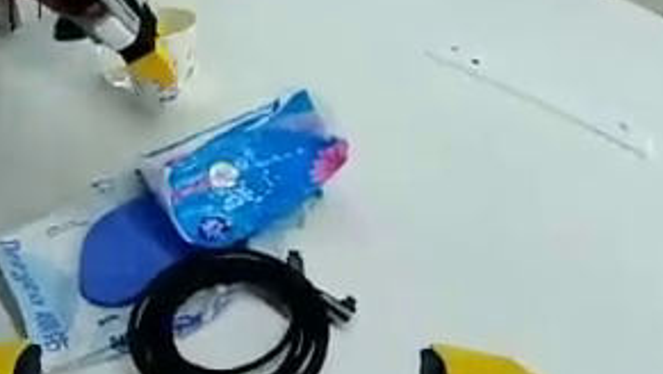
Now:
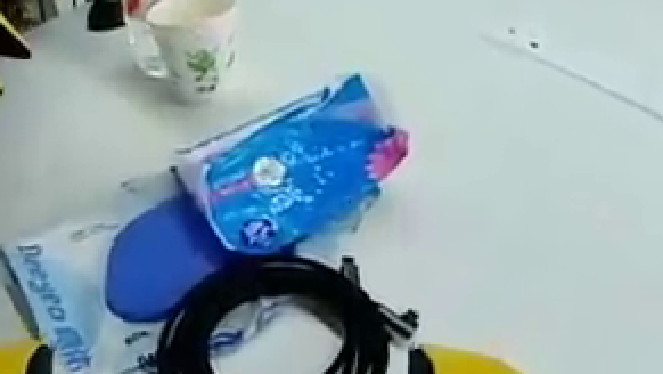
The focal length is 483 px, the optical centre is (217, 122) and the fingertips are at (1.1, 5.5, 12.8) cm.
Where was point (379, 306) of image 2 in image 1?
[321, 293]
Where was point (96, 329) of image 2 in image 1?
[72, 313]
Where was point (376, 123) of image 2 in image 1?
[320, 132]
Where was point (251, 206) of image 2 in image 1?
[208, 205]
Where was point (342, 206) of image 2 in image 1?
[288, 206]
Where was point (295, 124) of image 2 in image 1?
[247, 132]
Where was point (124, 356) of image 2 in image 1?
[97, 337]
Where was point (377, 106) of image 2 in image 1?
[320, 117]
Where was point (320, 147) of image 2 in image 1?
[269, 153]
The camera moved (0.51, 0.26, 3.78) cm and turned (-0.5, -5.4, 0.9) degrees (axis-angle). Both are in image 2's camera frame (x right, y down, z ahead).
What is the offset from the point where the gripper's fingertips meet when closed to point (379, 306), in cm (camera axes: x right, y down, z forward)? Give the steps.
Same point in image 1: (321, 293)
Lens distortion: too large to triangulate
Depth ~ 22.7 cm
Right of the camera ~ 8.4 cm
Down from the camera ~ 9.5 cm
From the fingertips = (right, down, depth) - fingertips = (8.4, 9.5, 22.7) - (1.1, 5.5, 12.8) = (7.3, 4.0, 9.9) cm
Between the fingers? no
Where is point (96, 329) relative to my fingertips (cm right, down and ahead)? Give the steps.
Same point in image 1: (72, 313)
Lens distortion: too large to triangulate
Depth ~ 24.2 cm
Right of the camera ~ -6.6 cm
Down from the camera ~ 11.4 cm
From the fingertips = (right, down, depth) - fingertips = (-6.6, 11.4, 24.2) - (1.1, 5.5, 12.8) = (-7.7, 5.9, 11.4) cm
Between the fingers? no
